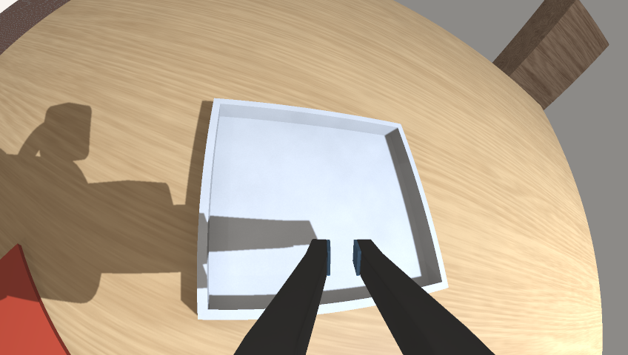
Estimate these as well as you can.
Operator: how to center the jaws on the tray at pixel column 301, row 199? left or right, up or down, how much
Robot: left: 25 mm; up: 22 mm
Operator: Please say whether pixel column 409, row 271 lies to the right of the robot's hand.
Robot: yes
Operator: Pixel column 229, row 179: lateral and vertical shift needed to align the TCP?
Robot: left: 73 mm; up: 36 mm
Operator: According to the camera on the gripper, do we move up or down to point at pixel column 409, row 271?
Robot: down
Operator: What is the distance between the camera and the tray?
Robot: about 179 mm
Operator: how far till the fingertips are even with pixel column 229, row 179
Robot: about 30 mm
